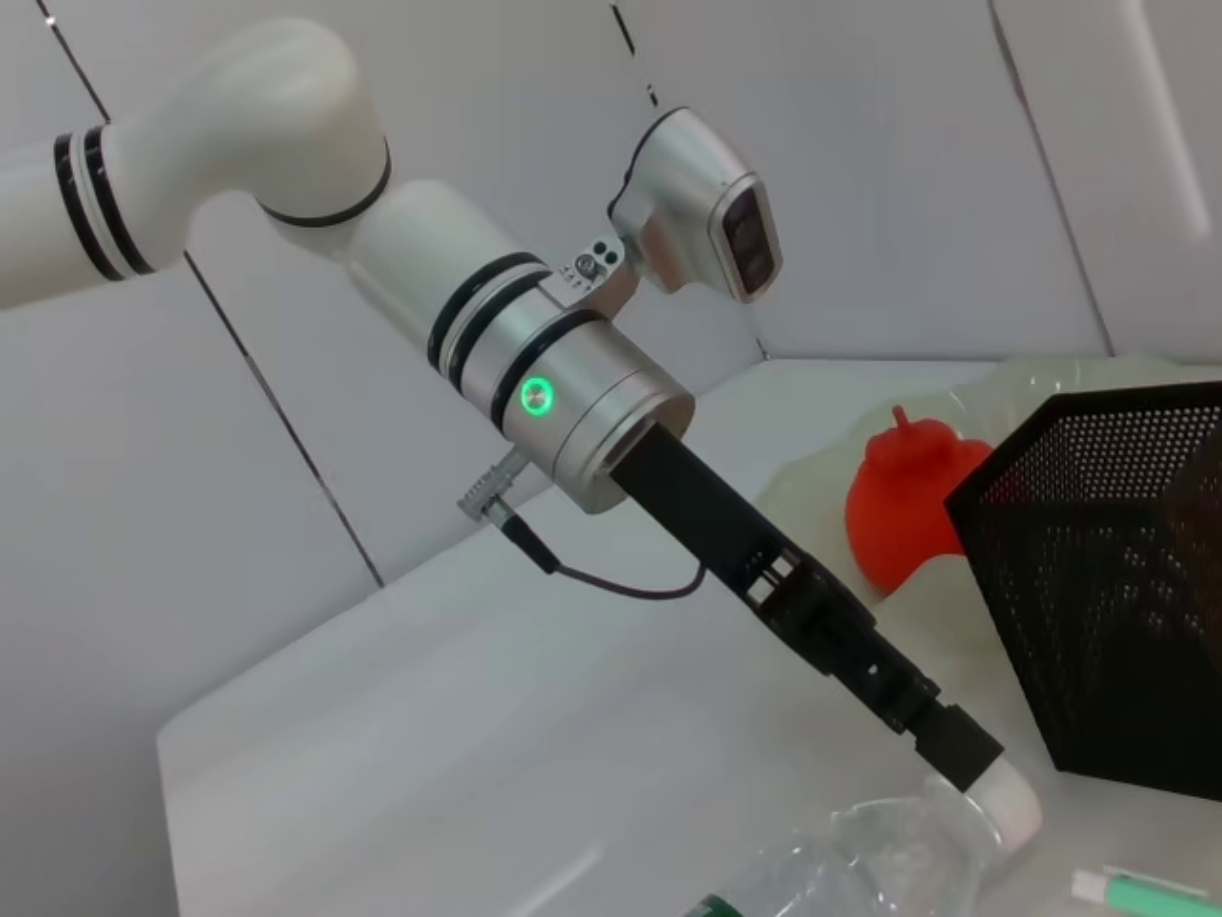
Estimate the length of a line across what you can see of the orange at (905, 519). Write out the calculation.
Actual size ≈ 8.4 cm
Opposite edges: (881, 591), (940, 422)
Size in pixels = √((940 − 881)² + (591 − 422)²) = 179 px
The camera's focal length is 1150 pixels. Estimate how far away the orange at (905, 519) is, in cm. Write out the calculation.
Depth = focal length × actual size ÷ size in pixels = 1150 × 8.4 ÷ 179 = 54.0 cm
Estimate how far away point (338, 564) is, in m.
0.933
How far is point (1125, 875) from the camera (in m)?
0.345
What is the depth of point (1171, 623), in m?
0.336
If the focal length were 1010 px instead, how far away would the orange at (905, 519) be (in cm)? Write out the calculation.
Depth = focal length × actual size ÷ size in pixels = 1010 × 8.4 ÷ 179 = 47.4 cm
